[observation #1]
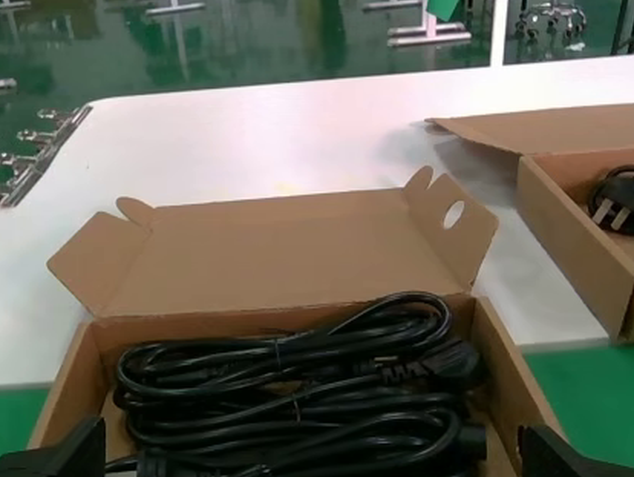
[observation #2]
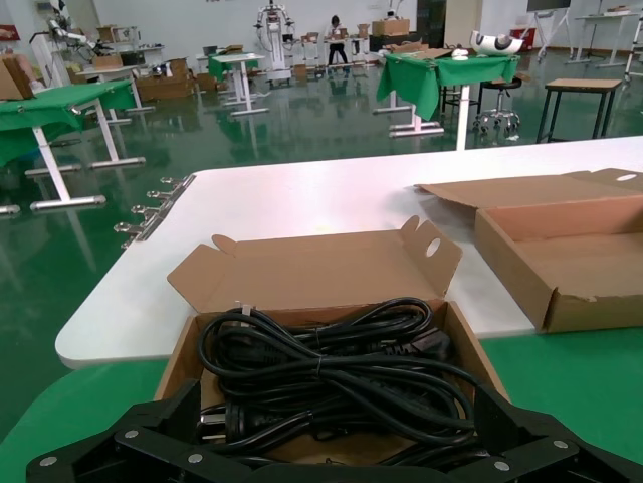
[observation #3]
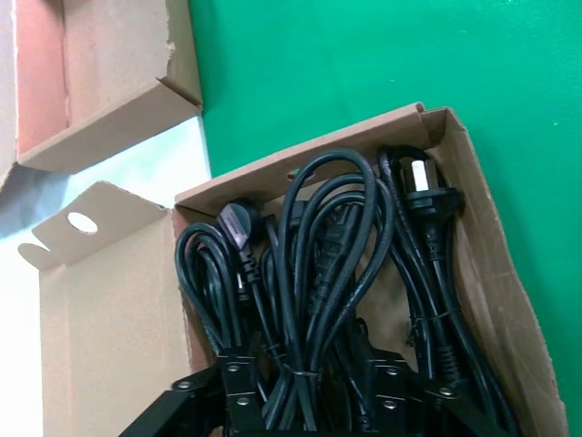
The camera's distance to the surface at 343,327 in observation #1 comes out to 361 millimeters.
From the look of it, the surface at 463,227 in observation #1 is 419 millimeters from the camera.
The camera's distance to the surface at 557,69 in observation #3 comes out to 215 millimeters.
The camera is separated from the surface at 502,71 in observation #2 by 2712 millimeters.
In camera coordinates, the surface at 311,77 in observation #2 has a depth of 6896 millimeters.
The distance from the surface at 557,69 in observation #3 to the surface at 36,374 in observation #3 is 470 millimeters.
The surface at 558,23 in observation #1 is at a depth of 3747 millimeters.
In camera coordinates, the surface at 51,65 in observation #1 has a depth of 3916 millimeters.
